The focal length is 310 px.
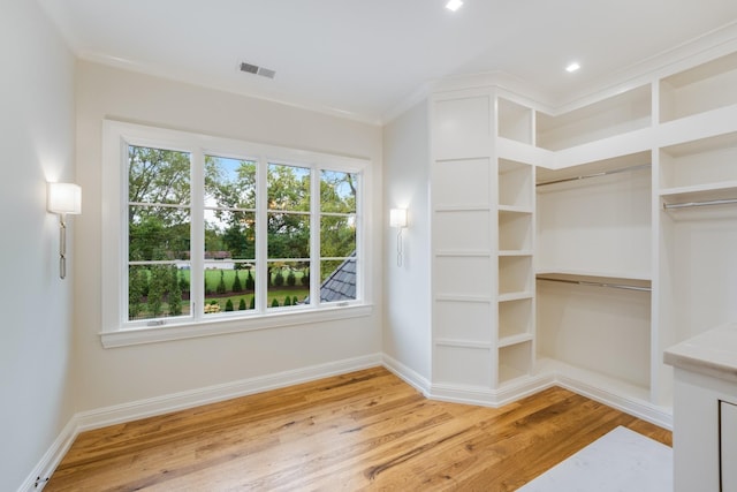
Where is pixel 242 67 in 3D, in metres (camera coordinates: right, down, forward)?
(-1.06, -1.50, 2.60)

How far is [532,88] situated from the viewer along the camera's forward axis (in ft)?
9.48

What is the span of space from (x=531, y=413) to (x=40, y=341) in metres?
3.49

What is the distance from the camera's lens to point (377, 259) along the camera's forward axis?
3.60 meters

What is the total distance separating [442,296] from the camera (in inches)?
113

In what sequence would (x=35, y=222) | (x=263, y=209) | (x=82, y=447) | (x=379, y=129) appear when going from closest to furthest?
(x=35, y=222)
(x=82, y=447)
(x=263, y=209)
(x=379, y=129)

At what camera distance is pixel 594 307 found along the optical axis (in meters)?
3.13

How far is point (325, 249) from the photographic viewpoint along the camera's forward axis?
343 cm

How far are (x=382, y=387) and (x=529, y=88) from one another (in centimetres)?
317

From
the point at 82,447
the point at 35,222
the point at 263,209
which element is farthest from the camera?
the point at 263,209

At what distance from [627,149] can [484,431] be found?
2558 millimetres

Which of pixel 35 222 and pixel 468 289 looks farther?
pixel 468 289

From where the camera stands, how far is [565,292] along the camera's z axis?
3.36 meters

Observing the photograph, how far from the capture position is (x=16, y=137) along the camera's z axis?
161cm

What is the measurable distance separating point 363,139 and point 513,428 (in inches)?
121

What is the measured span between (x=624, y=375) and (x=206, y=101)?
458 cm

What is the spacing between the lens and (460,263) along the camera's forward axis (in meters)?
2.83

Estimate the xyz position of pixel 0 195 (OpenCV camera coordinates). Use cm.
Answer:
(-176, -24, 148)

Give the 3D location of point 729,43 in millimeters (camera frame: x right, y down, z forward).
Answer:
(2433, -1366, 2086)

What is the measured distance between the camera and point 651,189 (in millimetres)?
2643

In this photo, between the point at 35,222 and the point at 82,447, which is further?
the point at 82,447

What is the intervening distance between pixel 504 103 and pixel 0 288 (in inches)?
144

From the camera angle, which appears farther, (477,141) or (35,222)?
(477,141)
